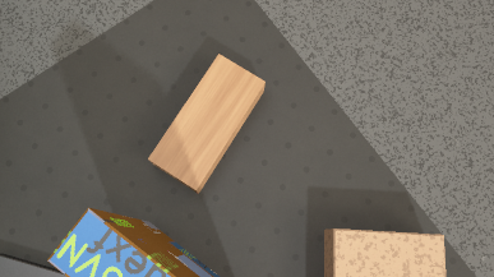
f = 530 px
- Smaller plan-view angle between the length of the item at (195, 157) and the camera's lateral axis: 58°
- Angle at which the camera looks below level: 79°
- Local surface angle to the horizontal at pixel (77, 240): 0°
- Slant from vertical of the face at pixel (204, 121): 90°
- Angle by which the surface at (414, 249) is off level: 0°
